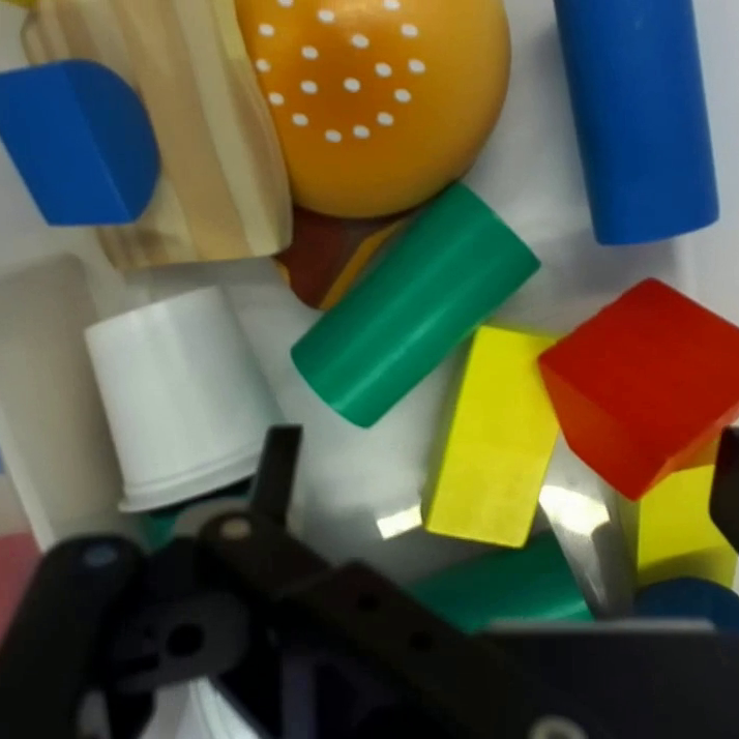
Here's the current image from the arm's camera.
Query: Cutting away the image from the bottom up, is the red block near (658,373) gone before the orange bun?
[A] no [B] yes
Result: B
Query: If this photo were mirrored by mistake, on which side of the red block near (658,373) would the green cylinder near (461,261) appear, left or right?
[A] right [B] left
Result: A
Query: Would denying that the blue cylinder near (626,31) is to the right of the orange bun be a mistake?
[A] yes [B] no
Result: A
Query: After turning the picture upside down, would the red block near (658,373) end up nearer the bottom edge than the orange bun?
[A] yes [B] no
Result: B
Query: With a barrier placed midway between the orange bun and the blue cylinder near (626,31), which side of it in the image, left or right, would the arm reach to grab the blue cylinder near (626,31)?
[A] right [B] left
Result: A
